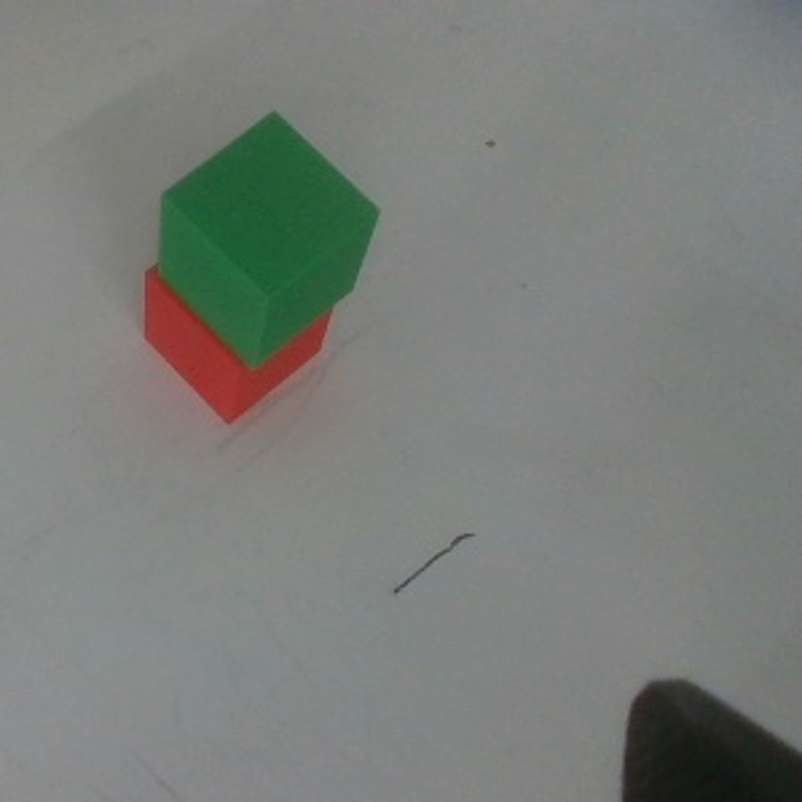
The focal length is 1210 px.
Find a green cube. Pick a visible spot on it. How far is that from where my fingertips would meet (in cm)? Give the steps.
Where the fingertips would meet: pixel (274, 780), depth ~ 11.9 cm
Green cube: pixel (266, 215), depth ~ 35.8 cm
Forward = object depth - fingertip depth = 35.8 - 11.9 = 23.9 cm
Right of the fingertips ~ 0.5 cm
Down from the fingertips ~ -10.9 cm
Total distance = sqrt(forward**2 + right**2 + down**2) = sqrt(23.9**2 + 0.5**2 + (-10.9)**2) = 26.3 cm
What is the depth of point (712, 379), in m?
0.475
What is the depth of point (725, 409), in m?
0.470
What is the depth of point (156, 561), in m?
0.435
